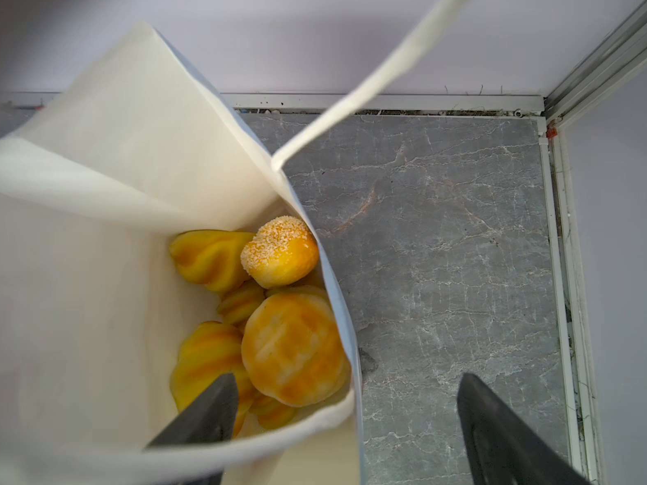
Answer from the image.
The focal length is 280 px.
**Give the distance from the end effector fingertips to the bumpy orange fake bread at (x=296, y=363). (in centimeters) A rough figure will do. Don't use digits.**
Eleven centimetres.

